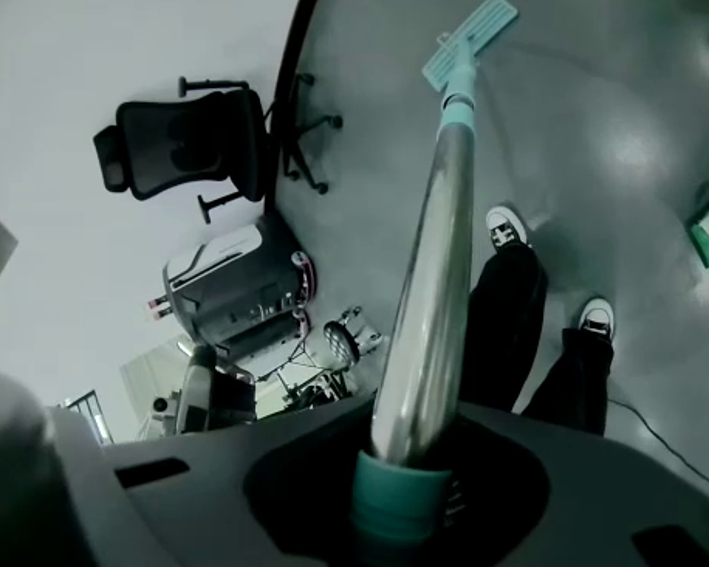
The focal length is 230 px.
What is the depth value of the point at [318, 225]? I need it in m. ~1.59 meters
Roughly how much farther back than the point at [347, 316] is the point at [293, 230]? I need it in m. ~0.29 meters
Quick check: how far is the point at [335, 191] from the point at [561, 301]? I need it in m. ~1.20 meters
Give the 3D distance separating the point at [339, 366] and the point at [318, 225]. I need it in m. ~1.57 meters
